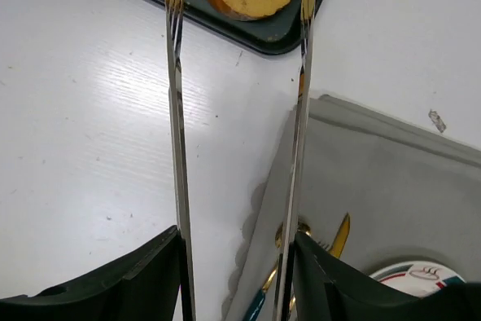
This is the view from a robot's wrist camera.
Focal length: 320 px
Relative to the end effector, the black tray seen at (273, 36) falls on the right.
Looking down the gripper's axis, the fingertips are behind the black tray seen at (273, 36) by 10.0 in.
